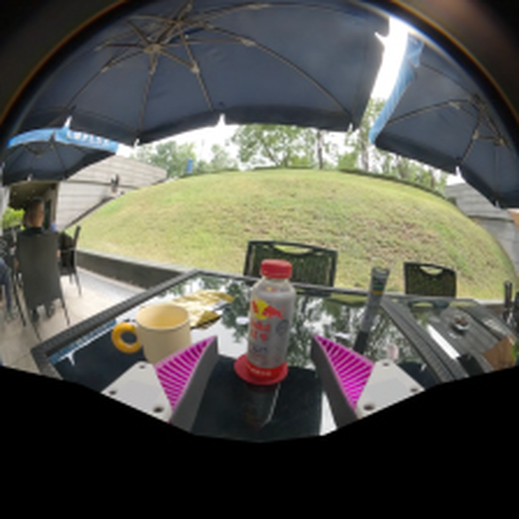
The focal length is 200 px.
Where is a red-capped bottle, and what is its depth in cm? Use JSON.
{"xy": [272, 300], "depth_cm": 23.8}
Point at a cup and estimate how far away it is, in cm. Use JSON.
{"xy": [161, 330], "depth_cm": 24.3}
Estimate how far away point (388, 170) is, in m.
3.811
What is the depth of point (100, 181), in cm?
396.7
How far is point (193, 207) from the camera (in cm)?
401.3
